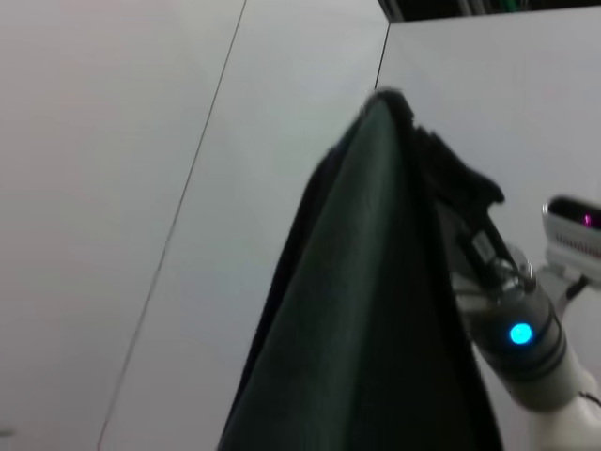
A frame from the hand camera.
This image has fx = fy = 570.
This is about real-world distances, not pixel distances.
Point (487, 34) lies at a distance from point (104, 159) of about 33.1 in.
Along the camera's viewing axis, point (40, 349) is 19.6 in out.
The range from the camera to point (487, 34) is 43.7 in.
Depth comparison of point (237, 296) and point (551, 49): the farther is point (551, 49).
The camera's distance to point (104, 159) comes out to 22.0 in.
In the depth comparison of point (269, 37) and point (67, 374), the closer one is point (67, 374).
